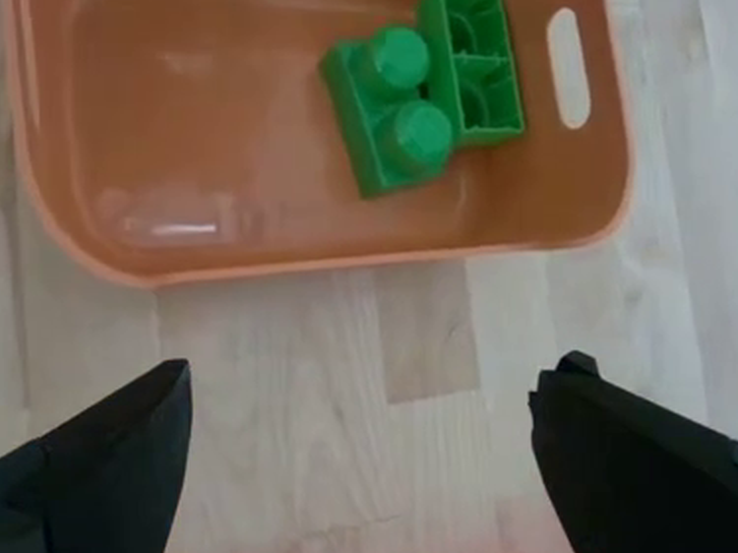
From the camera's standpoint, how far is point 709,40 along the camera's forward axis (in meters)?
0.391

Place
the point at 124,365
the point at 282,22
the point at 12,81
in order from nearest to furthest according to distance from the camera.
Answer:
1. the point at 12,81
2. the point at 124,365
3. the point at 282,22

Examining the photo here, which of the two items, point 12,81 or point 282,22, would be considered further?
point 282,22

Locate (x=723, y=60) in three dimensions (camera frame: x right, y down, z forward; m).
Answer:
(0.204, -0.126, 0.395)

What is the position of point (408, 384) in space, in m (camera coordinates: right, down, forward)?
(0.016, 0.046, 0.276)

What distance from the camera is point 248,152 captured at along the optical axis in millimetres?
254

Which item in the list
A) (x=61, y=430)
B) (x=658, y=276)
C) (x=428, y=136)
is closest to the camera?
(x=61, y=430)

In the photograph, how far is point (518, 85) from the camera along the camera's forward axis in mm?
270

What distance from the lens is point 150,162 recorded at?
0.235 m

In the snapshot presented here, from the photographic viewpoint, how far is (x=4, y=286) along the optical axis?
209mm

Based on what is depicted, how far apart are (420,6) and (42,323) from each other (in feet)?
0.636

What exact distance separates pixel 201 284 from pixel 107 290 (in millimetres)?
35

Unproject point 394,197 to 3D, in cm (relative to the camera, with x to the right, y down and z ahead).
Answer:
(1.0, -3.4, 28.0)

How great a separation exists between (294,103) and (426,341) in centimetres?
11.7

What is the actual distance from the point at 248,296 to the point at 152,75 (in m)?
0.094

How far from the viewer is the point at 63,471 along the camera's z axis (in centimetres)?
6.3

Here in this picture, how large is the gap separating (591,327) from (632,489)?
25.6 cm

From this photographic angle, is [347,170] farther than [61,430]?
Yes

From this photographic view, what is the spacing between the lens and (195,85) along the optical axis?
9.74 inches

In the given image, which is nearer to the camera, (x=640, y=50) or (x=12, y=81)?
(x=12, y=81)

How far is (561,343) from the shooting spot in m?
0.317

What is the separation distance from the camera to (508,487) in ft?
0.960

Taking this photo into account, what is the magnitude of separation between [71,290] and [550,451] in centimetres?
18.0
